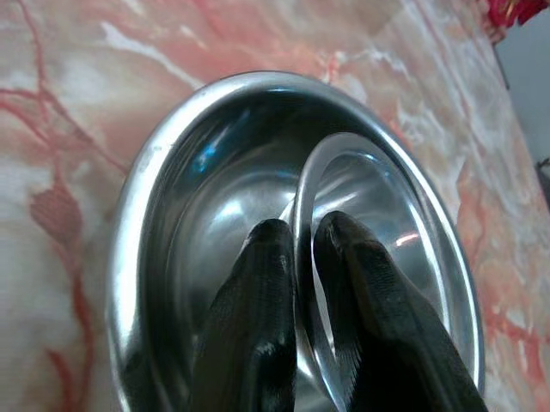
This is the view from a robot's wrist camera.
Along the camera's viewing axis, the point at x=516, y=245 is 362 millimeters out.
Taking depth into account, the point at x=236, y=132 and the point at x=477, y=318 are 150 millimeters apart.
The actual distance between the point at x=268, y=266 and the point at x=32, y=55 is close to 131 millimeters.
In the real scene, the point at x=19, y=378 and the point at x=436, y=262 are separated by 179 millimeters, point to point.
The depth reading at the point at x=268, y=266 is 70 millimeters.
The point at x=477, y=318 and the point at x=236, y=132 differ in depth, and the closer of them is the point at x=236, y=132.
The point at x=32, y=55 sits 132 millimeters from the camera.
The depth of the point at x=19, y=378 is 96 millimeters.
